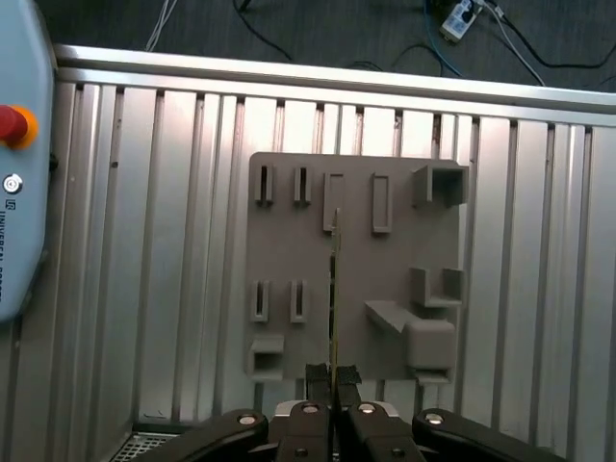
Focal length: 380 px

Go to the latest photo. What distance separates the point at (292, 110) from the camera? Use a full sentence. Measured from the camera, the point at (292, 110) is 14.9 in away.
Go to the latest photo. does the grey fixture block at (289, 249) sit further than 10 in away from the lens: Yes
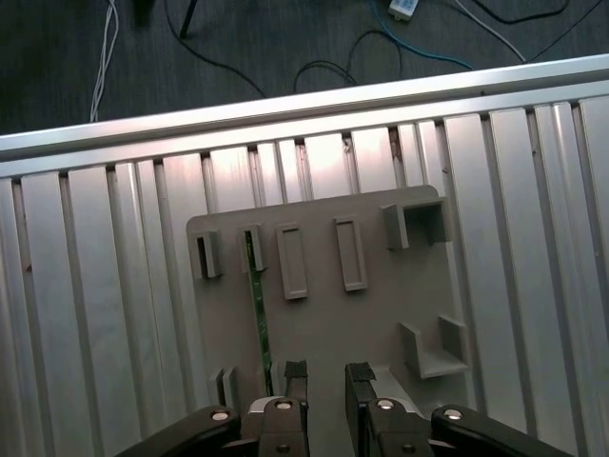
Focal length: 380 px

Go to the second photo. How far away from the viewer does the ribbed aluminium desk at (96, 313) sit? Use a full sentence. The distance between the camera and the ribbed aluminium desk at (96, 313) comes out to 12.1 in.
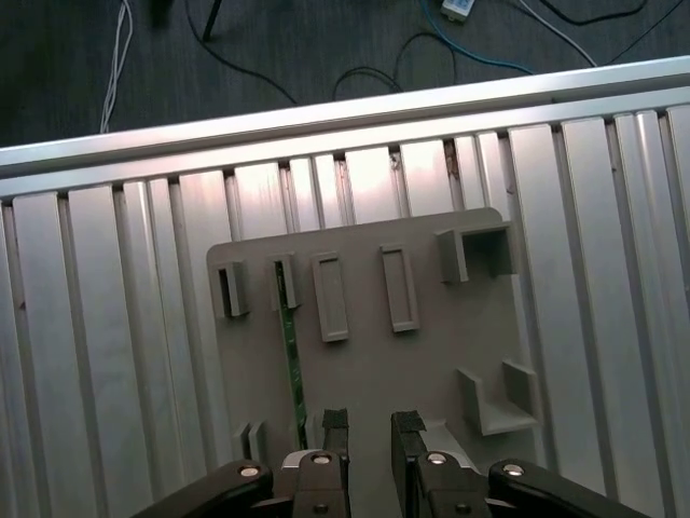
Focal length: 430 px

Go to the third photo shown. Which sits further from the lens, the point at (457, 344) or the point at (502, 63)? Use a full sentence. Between the point at (502, 63) and the point at (457, 344), the one lying at greater depth is the point at (502, 63).
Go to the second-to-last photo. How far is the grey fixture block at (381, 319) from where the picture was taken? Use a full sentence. In camera coordinates, the grey fixture block at (381, 319) has a depth of 11.9 in.
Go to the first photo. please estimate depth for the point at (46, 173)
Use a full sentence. The z-distance from the camera to the point at (46, 173) is 13.2 in.
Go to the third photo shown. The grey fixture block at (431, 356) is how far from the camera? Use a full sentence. The grey fixture block at (431, 356) is at a depth of 11.5 in.
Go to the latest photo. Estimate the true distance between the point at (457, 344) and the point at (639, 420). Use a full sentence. The distance from the point at (457, 344) to the point at (639, 420) is 5.7 in.
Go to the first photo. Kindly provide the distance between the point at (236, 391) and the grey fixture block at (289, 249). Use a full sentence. Taking depth into account, the point at (236, 391) and the grey fixture block at (289, 249) are 5.8 in apart.
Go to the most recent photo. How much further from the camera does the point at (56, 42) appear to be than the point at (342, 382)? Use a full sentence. The distance from the camera to the point at (56, 42) minus the distance to the point at (342, 382) comes out to 33.6 in.
